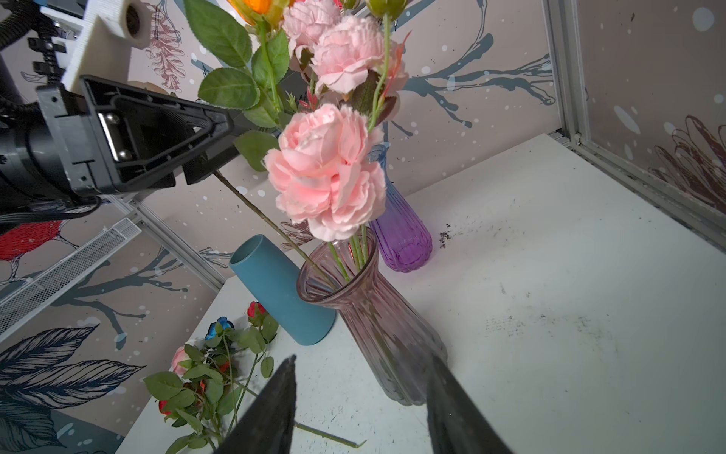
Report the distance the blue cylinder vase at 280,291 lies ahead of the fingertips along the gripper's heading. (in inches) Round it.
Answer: Around 11 in forward.
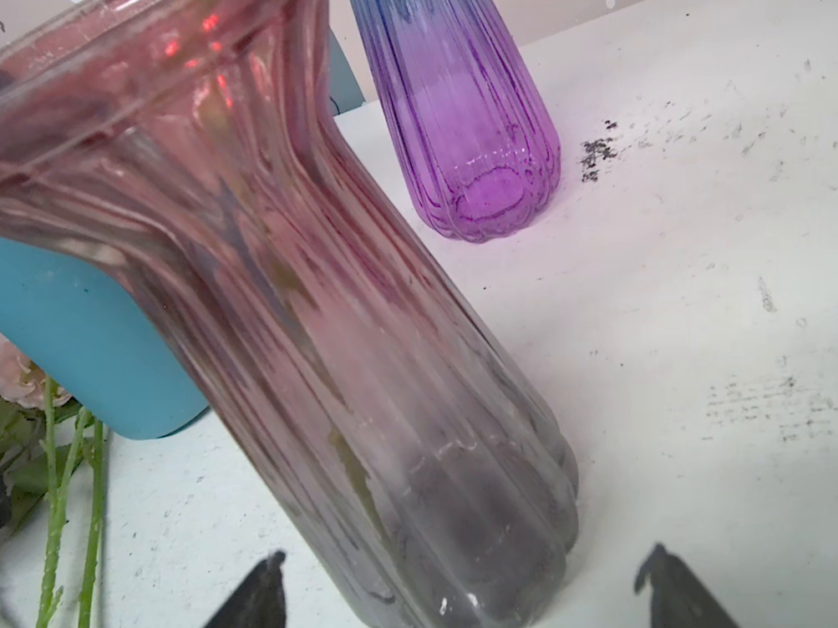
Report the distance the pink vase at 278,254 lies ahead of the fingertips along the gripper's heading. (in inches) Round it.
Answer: Around 2 in forward.
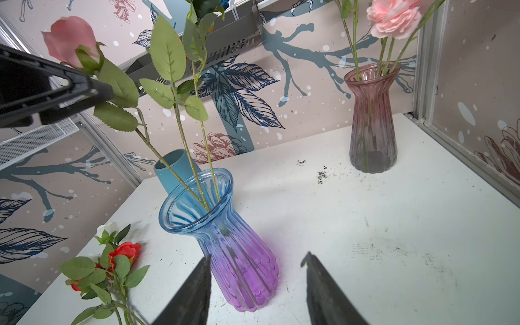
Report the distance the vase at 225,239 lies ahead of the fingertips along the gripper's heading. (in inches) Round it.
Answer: Around 4 in forward.
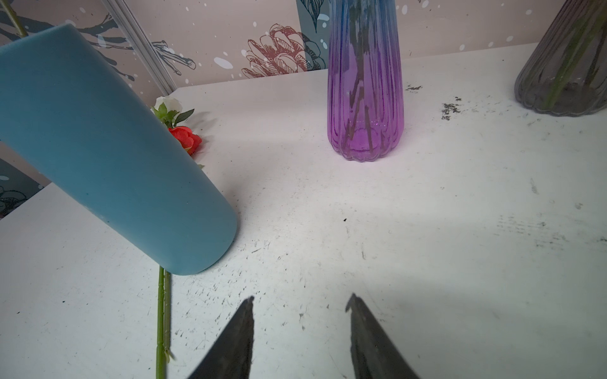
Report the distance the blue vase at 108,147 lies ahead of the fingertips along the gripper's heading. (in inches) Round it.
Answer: Around 3 in forward.
